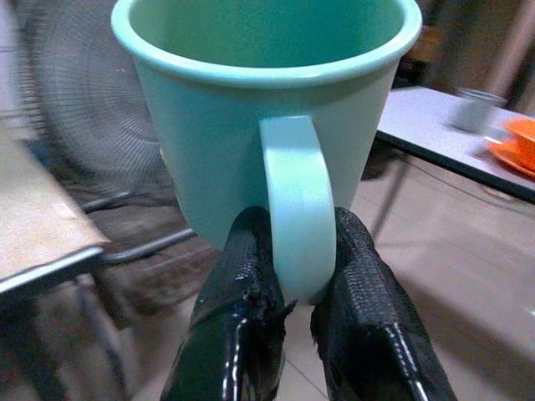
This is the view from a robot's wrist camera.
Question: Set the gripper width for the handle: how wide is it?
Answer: 0.5 in

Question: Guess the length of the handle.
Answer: 1.6 in

